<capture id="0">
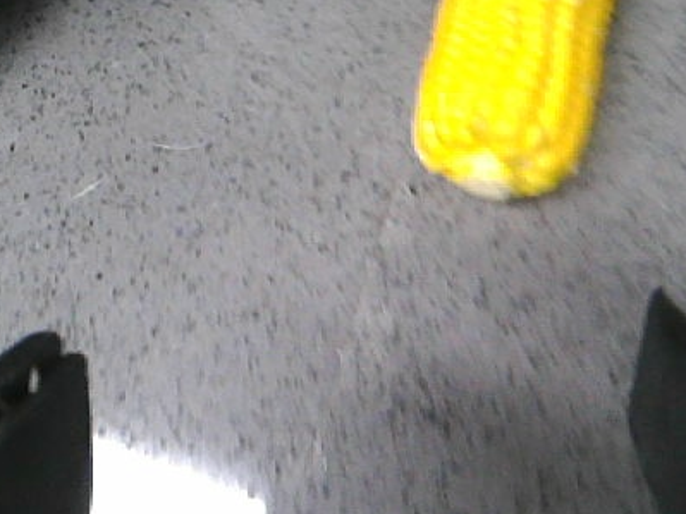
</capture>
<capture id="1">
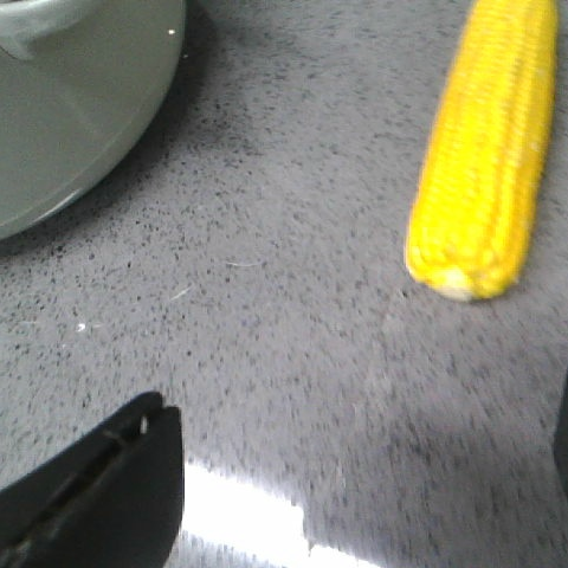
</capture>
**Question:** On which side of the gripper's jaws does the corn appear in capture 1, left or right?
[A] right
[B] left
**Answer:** A

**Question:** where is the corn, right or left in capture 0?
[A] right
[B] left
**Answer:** A

